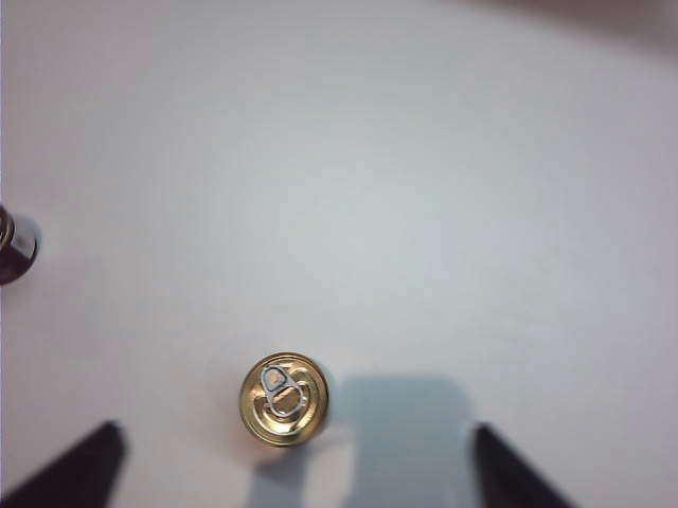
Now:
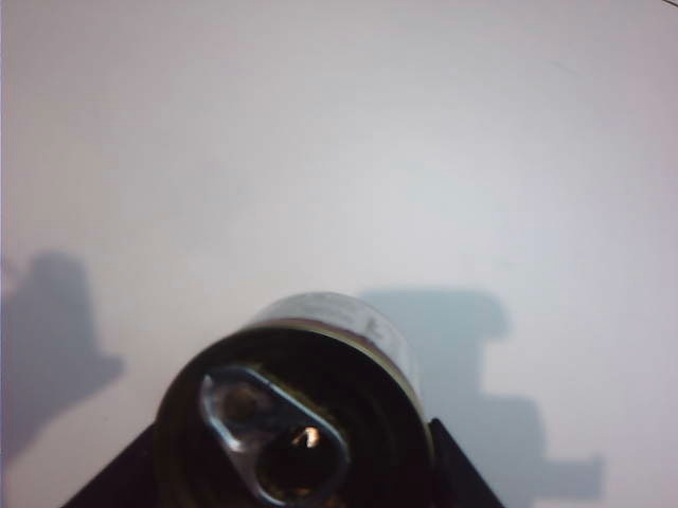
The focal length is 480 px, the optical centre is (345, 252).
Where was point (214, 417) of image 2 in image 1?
moved
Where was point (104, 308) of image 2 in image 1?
out of view
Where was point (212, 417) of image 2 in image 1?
moved
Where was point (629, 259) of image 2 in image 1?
[237, 118]
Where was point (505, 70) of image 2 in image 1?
[154, 24]
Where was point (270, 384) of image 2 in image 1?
moved
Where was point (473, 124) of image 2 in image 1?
[134, 59]
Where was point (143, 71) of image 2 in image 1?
out of view
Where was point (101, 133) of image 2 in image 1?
out of view
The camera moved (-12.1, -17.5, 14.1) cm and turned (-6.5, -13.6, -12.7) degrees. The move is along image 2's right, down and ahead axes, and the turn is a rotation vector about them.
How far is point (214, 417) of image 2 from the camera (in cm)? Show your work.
Same point in image 1: it moved, so can't triangulate
Estimated depth ~ 9.0 cm
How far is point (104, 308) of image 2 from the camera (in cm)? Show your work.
Same point in image 1: out of view, so can't triangulate
Estimated depth ~ 30.4 cm
